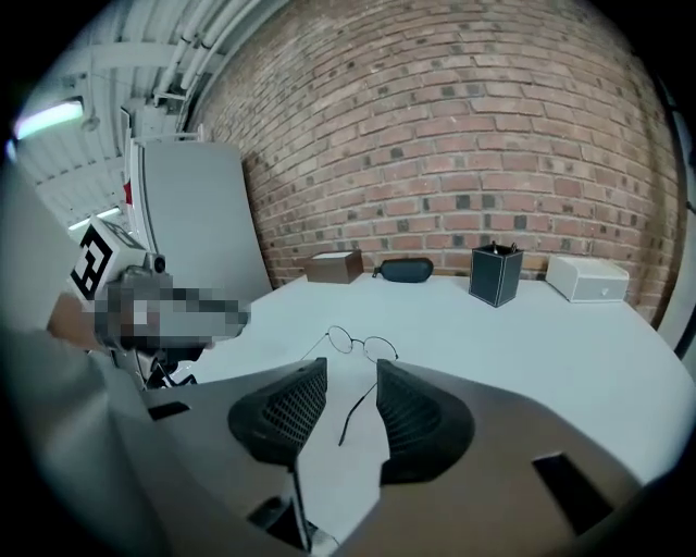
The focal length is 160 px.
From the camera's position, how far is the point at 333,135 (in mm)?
494

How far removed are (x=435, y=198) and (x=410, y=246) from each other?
174mm

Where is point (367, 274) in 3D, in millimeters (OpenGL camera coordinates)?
(60, 17, -625)

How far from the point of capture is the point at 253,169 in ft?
2.421

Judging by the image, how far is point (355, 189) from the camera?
1.803 ft

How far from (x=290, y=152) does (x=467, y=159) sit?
0.684 meters

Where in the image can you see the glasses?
(339, 339)

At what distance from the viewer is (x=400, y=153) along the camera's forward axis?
1.415 feet

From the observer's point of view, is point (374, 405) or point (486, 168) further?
point (486, 168)

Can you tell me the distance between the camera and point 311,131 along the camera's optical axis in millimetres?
519

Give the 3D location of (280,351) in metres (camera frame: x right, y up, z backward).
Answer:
(-0.146, -0.149, -0.305)

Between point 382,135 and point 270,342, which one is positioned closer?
point 270,342

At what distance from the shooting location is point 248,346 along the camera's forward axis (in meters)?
0.328

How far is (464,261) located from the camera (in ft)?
1.534

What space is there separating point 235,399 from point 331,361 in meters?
0.243

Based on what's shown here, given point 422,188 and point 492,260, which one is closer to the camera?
point 492,260

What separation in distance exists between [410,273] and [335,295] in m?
0.236

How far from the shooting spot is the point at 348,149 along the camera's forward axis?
1.626 feet
